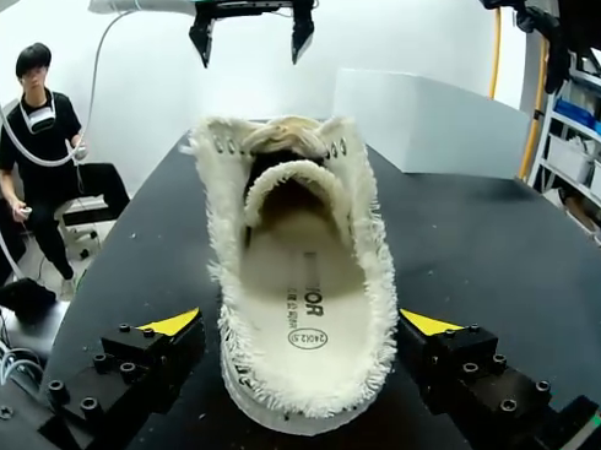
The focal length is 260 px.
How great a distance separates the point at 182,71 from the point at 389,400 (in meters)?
1.63

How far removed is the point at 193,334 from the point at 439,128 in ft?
1.22

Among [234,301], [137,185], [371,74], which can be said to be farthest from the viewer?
[137,185]

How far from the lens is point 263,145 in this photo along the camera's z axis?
17.9cm

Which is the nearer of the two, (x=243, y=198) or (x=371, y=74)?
(x=243, y=198)

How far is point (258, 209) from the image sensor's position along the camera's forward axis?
0.13 meters

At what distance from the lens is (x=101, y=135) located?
126.8cm

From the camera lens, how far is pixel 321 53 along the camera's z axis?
4.104ft

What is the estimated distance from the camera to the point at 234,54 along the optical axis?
1198 mm

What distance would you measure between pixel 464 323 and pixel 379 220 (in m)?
0.10

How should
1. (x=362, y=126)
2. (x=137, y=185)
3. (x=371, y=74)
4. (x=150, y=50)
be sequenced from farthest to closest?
(x=137, y=185)
(x=150, y=50)
(x=362, y=126)
(x=371, y=74)

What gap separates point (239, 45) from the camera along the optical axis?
1.17 m

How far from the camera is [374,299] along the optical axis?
0.307 feet

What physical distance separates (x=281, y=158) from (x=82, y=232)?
1.89 meters

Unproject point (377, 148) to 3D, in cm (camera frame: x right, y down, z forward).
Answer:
(13.0, -12.9, 41.4)

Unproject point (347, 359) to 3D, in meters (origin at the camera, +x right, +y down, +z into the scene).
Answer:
(0.018, 0.051, 0.088)

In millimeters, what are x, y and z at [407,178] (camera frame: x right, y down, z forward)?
(146, -64, 328)

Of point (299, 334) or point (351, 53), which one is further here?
point (351, 53)

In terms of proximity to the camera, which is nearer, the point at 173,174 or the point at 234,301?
the point at 234,301

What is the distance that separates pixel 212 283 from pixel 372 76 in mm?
418

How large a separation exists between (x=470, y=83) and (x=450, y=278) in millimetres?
1878

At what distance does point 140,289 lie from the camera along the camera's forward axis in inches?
5.90

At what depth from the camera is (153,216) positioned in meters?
0.23
